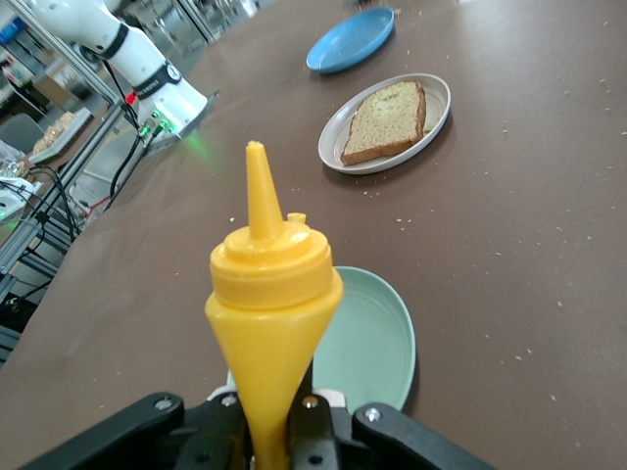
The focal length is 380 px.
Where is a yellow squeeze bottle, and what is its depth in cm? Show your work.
Pixel: (272, 303)
Endpoints: (213, 292), (325, 327)
Size in pixels = sqrt((325 - 213)**2 + (327 - 292)**2) = 117 px
Real size ~ 3.6 cm
Depth = focal length * real size / size in pixels = 380 * 3.6 / 117 = 11.7 cm
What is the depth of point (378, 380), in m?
0.329
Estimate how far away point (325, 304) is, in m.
0.114
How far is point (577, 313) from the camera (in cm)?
28.9
